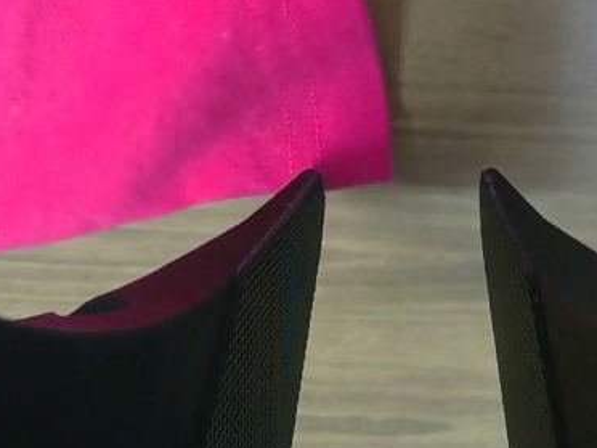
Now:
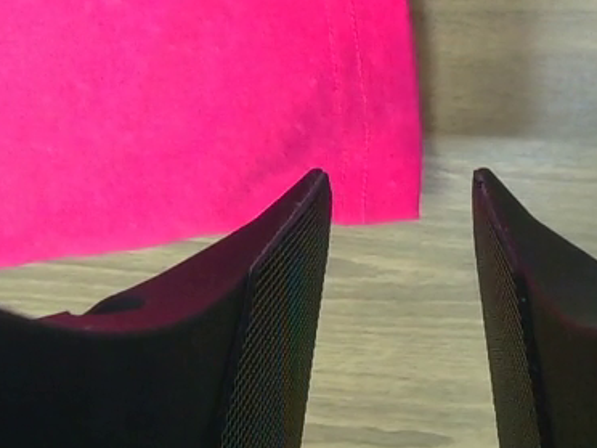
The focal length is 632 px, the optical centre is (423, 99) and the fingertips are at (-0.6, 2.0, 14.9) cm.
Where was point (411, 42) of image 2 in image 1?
out of view
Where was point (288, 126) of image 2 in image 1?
[204, 92]
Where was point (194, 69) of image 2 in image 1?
[84, 20]
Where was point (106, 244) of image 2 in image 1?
[9, 239]
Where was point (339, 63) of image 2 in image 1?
[257, 8]
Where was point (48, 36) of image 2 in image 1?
out of view
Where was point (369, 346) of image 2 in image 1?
[348, 334]
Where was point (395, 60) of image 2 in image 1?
out of view
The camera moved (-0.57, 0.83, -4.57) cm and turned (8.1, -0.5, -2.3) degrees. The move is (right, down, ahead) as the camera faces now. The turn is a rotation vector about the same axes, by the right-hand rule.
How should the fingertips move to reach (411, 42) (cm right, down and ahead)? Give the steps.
Match in image 1: out of view, so can't triangulate
Estimated depth ≈ 18.0 cm
Right of the camera = (x − centre x) × depth ÷ focal length = (411 − 423) × 18.0 ÷ 632 = -0.3 cm
Down from the camera = (y − centre y) × depth ÷ focal length = (42 − 99) × 18.0 ÷ 632 = -1.6 cm
From the fingertips = (right, down, depth) − fingertips = (-0.3, -1.6, 18.0) − (-0.6, 2.0, 14.9) = (0.3, -3.6, 3.1) cm
Is that point where the fingertips would close? no
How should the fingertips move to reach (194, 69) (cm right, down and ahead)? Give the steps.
Match in image 1: (84, 20)
Lens distortion: small
Corrected for the turn = (84, 20) rotated by (-8.1, 0.5, 2.3) degrees = (96, 97)
Parallax in x = 96 − 194 = -98 px
Pixels from centre = 96 − 423 = -327 px
Depth = (focal length × move right − pixels from centre × move ahead) ÷ parallax = (632 × (-0.57) − (-327) × (-4.57)) ÷ (-98) = (-360.24 − 1494.39) ÷ (-98) = -1854.63 ÷ (-98) = 18.9 cm
Right of the camera = (x − centre x) × depth ÷ focal length = (194 − 423) × 18.9 ÷ 632 = -6.8 cm
Down from the camera = (y − centre y) × depth ÷ focal length = (69 − 99) × 18.9 ÷ 632 = -0.9 cm
From the fingertips = (right, down, depth) − fingertips = (-6.8, -0.9, 18.9) − (-0.6, 2.0, 14.9) = (-6.2, -2.9, 4.0) cm
Is that point where the fingertips would close? no
